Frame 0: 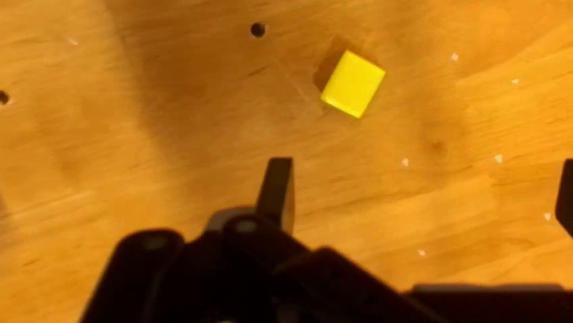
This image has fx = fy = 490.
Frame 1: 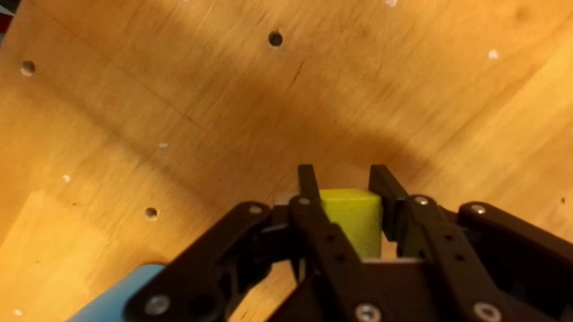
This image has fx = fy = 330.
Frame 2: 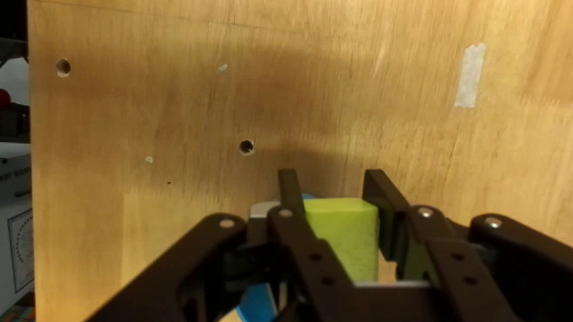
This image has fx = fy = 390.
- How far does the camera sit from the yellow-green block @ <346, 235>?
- 157 millimeters.
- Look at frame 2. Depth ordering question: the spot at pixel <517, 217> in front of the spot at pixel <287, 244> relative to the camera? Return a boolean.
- False
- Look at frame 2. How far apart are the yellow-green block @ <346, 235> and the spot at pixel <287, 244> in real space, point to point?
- 60 millimeters.
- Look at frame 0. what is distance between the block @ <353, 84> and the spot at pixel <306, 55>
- 37 millimeters.
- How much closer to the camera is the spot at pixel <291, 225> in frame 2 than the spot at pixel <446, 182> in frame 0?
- 227 millimeters.
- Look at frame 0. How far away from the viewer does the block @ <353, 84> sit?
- 298 millimeters.
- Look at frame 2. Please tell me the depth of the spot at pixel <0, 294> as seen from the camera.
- 741 millimeters.
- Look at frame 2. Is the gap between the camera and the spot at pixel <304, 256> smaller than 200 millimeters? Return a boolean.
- True
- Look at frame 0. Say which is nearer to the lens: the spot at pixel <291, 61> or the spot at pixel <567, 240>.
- The spot at pixel <291, 61>.
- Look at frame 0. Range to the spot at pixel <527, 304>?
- 88 millimeters.
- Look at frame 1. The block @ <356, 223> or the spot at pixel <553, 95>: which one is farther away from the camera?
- The spot at pixel <553, 95>.
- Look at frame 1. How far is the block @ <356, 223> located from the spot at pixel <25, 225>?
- 258 millimeters.
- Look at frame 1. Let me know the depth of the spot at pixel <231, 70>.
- 218 millimeters.
